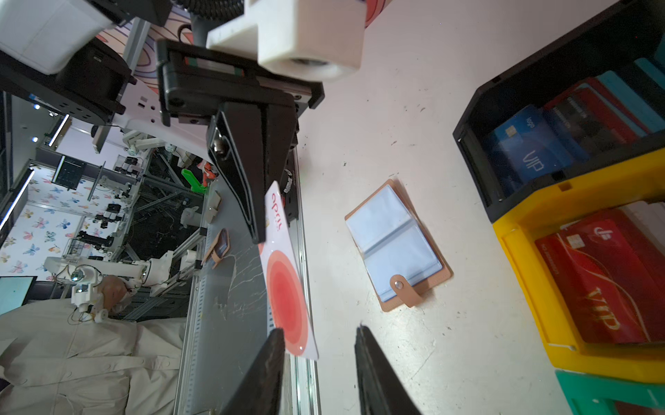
Operator: If the hand keeps moving straight where it points, how far until the fingertips are level with the black bin near [468, 125], in centimetres? Just the number.
Robot: 22.3
Operator: If the hand keeps moving straight where it points, how far until the fingertips are level with the yellow bin near [521, 251], in centimetres? Just the number.
Robot: 10.9
Operator: Work out how far left or right the yellow bin near [521, 251] is from the claw. Measure in centimetres. Just the number. Positive means right.
Robot: 18.7
Operator: Which horizontal and vertical shift centers the end effector on the black bin near [468, 125], in centimetres? Just the number. Count right and up as positive.
Robot: 17.9, 4.5
